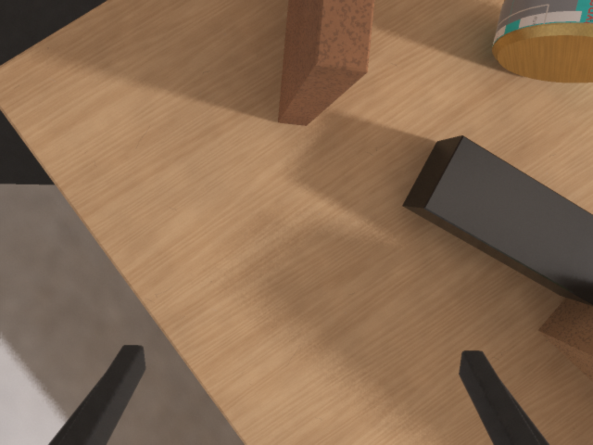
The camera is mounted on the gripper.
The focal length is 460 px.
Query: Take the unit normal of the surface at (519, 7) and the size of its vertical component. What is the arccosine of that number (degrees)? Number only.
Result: 78
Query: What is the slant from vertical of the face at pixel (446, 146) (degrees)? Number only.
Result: 0
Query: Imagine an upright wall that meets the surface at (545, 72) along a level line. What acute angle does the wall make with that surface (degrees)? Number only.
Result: 0
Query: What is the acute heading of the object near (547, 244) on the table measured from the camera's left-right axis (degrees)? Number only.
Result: 29
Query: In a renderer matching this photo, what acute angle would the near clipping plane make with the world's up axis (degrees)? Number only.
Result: 81
